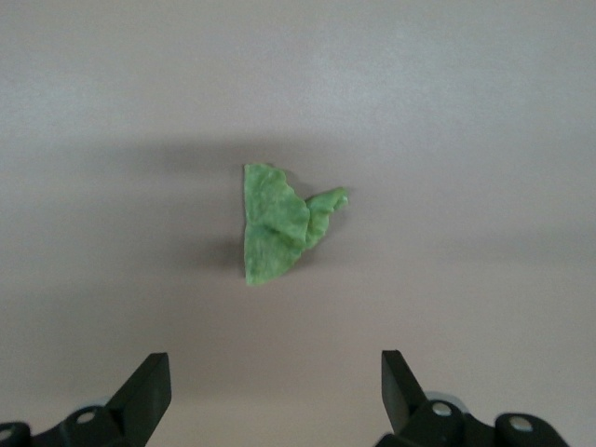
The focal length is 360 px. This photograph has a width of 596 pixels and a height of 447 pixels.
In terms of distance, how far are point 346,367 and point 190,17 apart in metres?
0.38

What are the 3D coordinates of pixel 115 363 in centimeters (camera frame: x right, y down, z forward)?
(-20.8, 15.6, 40.1)

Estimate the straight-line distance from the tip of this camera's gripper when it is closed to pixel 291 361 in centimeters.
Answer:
24.9

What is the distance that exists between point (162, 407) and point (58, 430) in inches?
1.86

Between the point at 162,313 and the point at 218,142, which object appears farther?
the point at 162,313

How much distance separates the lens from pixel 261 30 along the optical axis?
31.0cm

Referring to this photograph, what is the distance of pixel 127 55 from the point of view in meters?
0.32

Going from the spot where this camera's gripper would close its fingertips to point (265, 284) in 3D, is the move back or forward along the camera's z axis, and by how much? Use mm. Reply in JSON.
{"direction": "forward", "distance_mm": 209}

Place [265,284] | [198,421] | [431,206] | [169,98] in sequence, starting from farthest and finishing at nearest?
[198,421]
[265,284]
[431,206]
[169,98]

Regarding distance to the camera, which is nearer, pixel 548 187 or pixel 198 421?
pixel 548 187

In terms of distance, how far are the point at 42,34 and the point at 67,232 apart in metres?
0.18

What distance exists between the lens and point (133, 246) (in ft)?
1.20

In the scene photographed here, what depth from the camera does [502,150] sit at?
0.33 metres

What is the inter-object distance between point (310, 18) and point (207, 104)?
0.12m

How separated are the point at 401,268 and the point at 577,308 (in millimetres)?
192

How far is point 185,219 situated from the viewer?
0.36 m

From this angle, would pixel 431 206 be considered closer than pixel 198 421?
Yes

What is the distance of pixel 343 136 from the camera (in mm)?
333

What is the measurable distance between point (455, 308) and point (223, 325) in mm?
247

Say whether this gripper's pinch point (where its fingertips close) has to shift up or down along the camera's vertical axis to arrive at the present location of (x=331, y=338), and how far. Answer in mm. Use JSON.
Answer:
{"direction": "down", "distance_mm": 62}

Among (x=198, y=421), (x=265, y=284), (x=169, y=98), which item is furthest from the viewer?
(x=198, y=421)

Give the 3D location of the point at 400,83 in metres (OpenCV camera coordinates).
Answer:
(0.090, -0.126, 0.319)

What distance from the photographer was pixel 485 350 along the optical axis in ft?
1.27

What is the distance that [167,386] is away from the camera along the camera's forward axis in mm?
147

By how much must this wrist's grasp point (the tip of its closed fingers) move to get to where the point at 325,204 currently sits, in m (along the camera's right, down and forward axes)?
(0.035, -0.079, 0.178)

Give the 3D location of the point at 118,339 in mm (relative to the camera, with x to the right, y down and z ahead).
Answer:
(-199, 126, 392)

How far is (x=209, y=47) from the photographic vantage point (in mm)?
315
